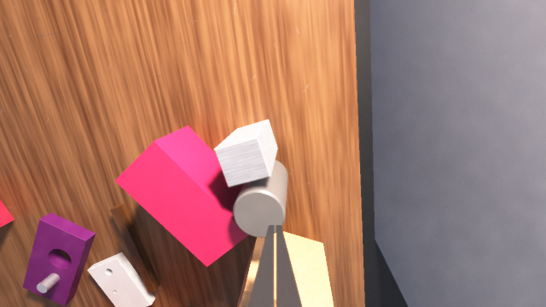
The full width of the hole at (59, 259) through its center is 2.6 cm.
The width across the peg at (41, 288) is 1.2 cm.
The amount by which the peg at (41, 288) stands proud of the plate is 1.6 cm.
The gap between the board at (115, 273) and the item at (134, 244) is 0.7 cm.
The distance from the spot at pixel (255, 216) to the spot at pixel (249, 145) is 5.1 cm.
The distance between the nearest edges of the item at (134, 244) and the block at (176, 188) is 6.6 cm.
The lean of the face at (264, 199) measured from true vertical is 90°.
